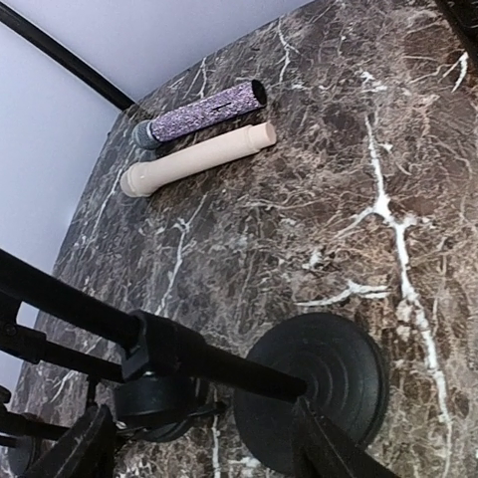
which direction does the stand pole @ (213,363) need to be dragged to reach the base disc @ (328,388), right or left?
Right.
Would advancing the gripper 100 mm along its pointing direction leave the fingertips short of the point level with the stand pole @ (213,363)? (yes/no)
No.
